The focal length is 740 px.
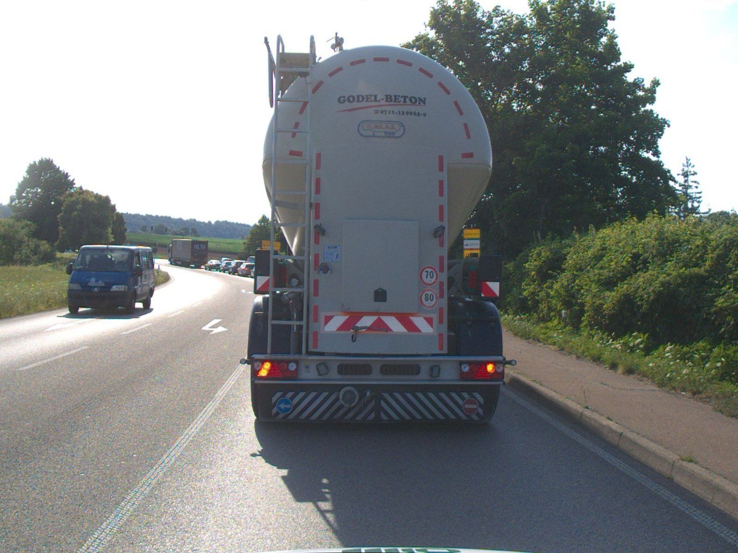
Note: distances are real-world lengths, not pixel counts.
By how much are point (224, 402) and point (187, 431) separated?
1.64 meters

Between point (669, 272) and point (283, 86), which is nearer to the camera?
point (283, 86)

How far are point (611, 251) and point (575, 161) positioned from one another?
1165 centimetres

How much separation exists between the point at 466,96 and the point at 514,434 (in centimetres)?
326

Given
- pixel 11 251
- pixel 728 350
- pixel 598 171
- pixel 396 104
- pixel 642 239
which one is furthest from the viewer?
pixel 11 251

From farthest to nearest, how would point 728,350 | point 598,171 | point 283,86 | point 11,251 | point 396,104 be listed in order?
1. point 11,251
2. point 598,171
3. point 728,350
4. point 283,86
5. point 396,104

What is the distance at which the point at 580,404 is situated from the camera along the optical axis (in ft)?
26.8

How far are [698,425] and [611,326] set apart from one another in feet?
21.6

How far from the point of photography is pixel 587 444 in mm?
6860

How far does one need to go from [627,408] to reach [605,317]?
6.10 metres

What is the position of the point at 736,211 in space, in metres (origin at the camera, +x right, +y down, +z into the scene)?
(5.87, -0.99, 11.94)

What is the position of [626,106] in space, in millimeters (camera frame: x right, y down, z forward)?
(9953, -6261, 28876)

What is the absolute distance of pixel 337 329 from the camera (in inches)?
279

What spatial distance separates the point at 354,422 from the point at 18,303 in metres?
19.0

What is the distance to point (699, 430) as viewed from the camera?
267 inches

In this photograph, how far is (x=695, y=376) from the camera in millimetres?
9550

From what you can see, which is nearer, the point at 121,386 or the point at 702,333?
the point at 121,386

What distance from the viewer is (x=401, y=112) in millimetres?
7384

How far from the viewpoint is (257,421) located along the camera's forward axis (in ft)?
24.8

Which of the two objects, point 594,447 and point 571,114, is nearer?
point 594,447

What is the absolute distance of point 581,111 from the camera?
2778 centimetres

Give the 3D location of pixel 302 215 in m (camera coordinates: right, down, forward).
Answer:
(-0.73, -0.63, 8.08)

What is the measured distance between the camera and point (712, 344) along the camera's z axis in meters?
10.3
